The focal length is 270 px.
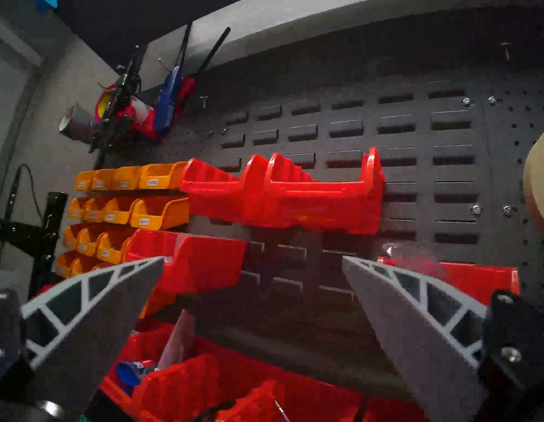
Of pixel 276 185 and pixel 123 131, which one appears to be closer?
pixel 276 185

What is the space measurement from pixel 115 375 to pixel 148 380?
0.098 metres

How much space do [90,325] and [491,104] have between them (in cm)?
46.3

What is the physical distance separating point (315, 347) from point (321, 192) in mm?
248

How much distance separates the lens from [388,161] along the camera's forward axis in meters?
0.372

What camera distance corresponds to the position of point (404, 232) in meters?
0.347

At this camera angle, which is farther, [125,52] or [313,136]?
[125,52]

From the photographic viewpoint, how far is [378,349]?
33.6cm

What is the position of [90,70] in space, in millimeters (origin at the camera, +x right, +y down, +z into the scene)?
(-1109, -853, 1385)

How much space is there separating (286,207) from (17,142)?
2.460 meters

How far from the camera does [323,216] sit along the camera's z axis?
25.5cm

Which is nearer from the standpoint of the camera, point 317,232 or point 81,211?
point 317,232

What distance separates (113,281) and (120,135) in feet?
1.670

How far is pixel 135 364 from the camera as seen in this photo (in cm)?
32.9

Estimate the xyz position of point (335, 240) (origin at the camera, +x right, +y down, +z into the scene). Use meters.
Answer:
(0.091, 0.043, 0.388)

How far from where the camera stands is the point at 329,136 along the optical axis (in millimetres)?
423

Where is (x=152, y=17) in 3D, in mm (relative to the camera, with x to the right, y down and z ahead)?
(-337, -546, 640)

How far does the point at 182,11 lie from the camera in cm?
62.0

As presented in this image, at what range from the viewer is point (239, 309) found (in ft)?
1.443

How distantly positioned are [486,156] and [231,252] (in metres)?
0.373

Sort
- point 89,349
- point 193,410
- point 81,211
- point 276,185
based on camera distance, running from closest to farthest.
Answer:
point 89,349
point 276,185
point 193,410
point 81,211

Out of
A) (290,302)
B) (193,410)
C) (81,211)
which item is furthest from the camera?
(81,211)

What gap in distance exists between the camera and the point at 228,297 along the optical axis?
1.484 ft
